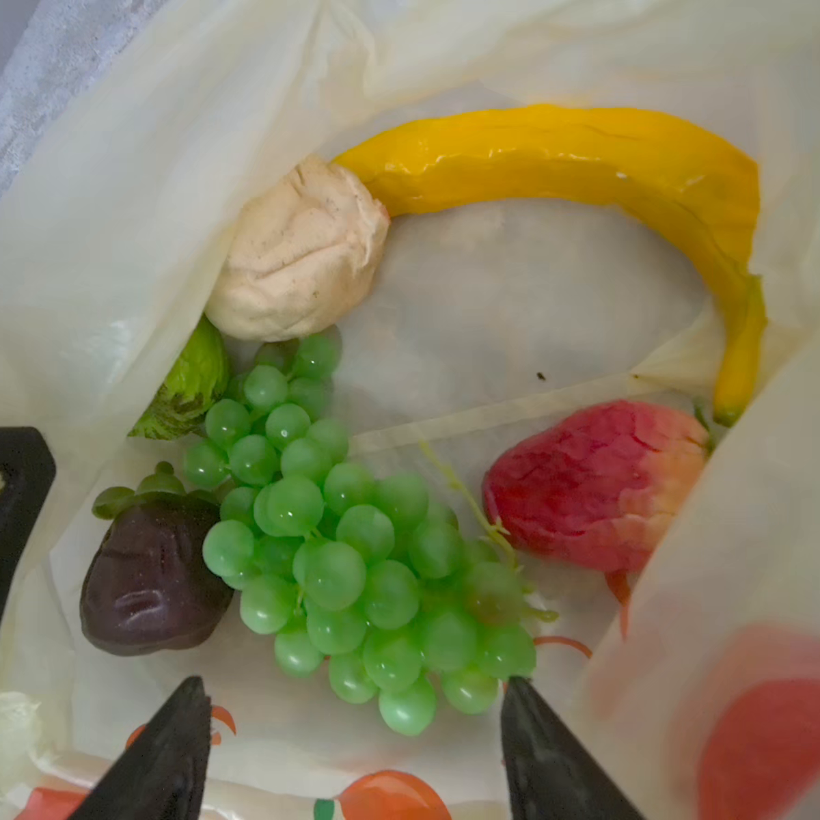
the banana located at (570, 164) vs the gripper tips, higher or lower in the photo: Higher.
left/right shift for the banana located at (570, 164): Right by 3.0 inches.
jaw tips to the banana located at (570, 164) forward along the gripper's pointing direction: 5.1 inches.
